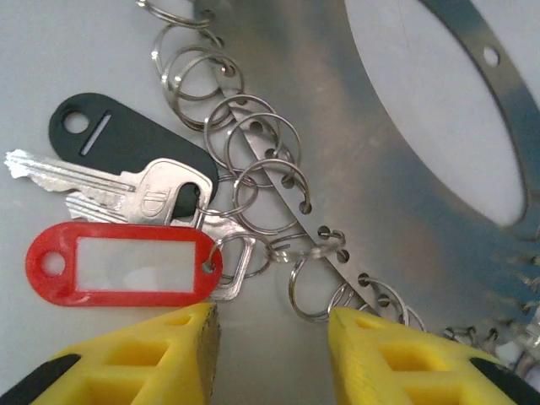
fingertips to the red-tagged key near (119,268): 4 cm
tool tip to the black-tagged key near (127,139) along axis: 2 cm
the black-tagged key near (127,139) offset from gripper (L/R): left: 4 cm
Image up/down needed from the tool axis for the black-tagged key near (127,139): up
